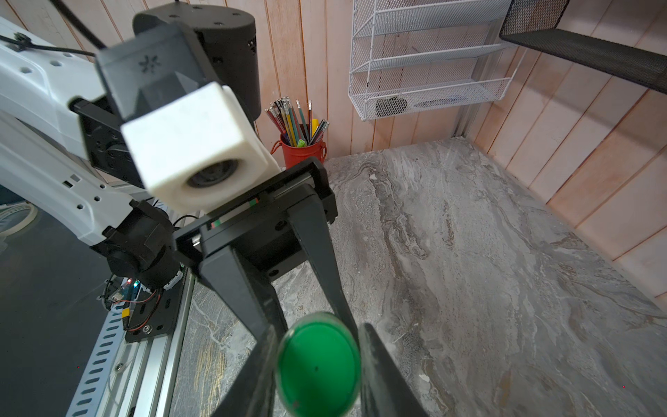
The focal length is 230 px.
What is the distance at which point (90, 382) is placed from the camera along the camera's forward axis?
1.066 ft

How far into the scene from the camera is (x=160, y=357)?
1.121 ft

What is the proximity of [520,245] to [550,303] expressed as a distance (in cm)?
10.1

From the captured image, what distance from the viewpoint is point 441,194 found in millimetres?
526

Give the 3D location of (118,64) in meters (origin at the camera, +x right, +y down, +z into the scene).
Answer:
(-0.059, -0.038, 0.068)

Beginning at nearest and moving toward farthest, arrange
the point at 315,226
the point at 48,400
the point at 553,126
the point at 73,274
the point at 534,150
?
the point at 315,226 < the point at 48,400 < the point at 73,274 < the point at 553,126 < the point at 534,150

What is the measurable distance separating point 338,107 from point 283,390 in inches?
24.59

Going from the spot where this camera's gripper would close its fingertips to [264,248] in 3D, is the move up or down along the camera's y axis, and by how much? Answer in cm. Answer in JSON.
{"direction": "up", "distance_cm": 2.6}

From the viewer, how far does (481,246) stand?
42.9 cm

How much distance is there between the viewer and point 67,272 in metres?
0.448

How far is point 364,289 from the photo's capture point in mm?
391

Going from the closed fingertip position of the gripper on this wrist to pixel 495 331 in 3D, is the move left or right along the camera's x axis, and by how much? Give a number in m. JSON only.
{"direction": "right", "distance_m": 0.253}

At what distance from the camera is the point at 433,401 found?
28.9 cm

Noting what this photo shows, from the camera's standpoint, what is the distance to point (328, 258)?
124 millimetres

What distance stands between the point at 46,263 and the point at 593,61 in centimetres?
95.6

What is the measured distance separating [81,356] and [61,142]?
30.9cm

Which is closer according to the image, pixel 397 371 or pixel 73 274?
pixel 397 371

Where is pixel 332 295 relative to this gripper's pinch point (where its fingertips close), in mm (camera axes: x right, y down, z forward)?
(5, -9, 22)

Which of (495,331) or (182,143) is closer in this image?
(182,143)

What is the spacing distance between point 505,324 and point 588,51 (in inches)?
14.79

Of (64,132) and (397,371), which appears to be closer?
(397,371)

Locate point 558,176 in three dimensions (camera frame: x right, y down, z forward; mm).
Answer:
(497, -56, 483)

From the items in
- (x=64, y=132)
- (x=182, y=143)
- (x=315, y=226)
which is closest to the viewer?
(x=182, y=143)

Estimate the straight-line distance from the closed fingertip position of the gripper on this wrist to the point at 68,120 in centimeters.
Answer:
25.8

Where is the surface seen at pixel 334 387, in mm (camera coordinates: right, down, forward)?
(5, 59, 81)

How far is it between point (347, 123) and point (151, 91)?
0.631 m

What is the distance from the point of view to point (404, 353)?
1.067 feet
